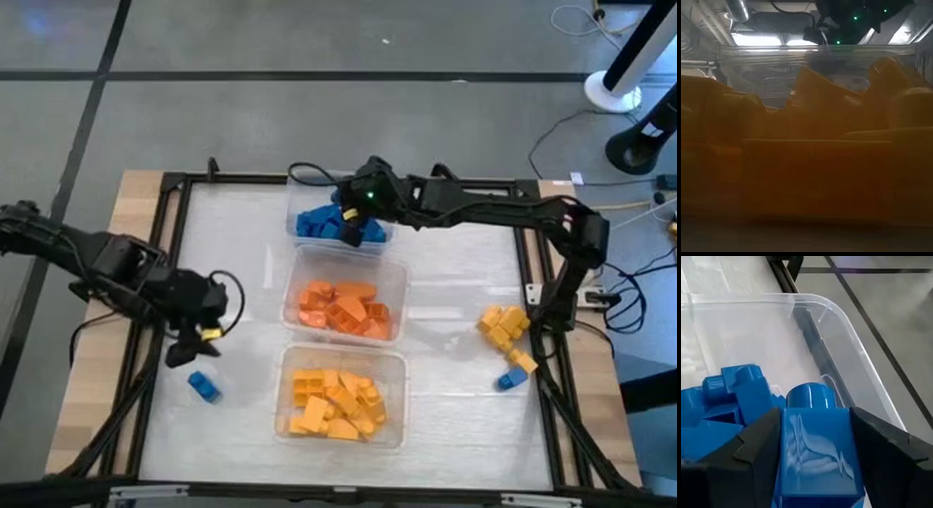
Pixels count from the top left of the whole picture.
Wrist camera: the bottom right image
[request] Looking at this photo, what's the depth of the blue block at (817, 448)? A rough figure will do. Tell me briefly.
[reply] Along the camera's viewing axis, the blue block at (817, 448) is 0.09 meters out.
